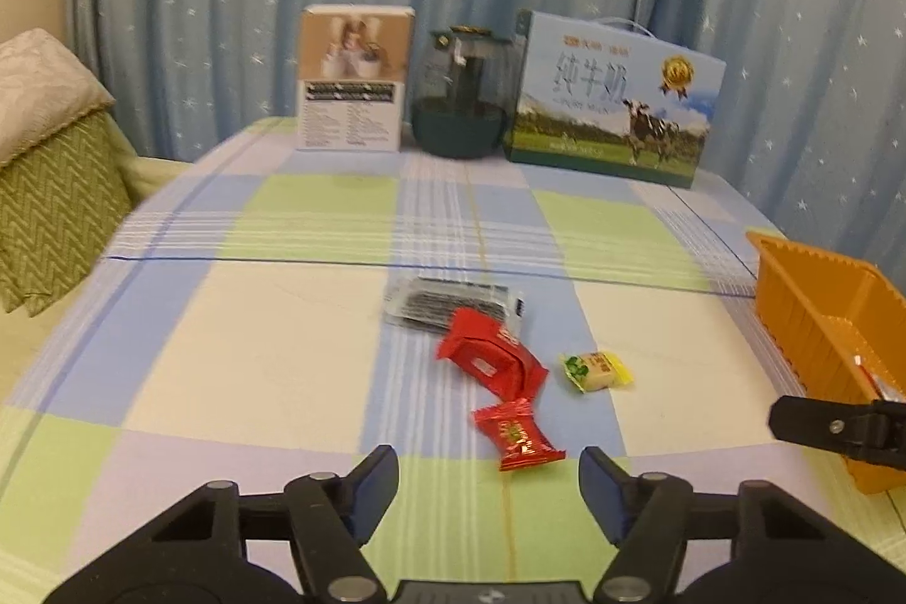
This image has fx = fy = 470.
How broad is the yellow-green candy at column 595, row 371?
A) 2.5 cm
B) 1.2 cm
A
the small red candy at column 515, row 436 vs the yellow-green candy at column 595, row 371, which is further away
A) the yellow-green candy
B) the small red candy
A
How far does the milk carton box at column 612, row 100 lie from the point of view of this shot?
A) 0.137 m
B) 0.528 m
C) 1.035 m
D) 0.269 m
B
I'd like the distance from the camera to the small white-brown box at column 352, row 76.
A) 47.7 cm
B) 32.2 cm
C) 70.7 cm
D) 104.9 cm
A
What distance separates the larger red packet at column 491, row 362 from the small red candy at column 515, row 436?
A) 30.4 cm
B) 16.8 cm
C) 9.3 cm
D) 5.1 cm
D
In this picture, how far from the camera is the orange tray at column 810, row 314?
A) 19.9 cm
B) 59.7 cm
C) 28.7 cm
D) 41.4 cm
C
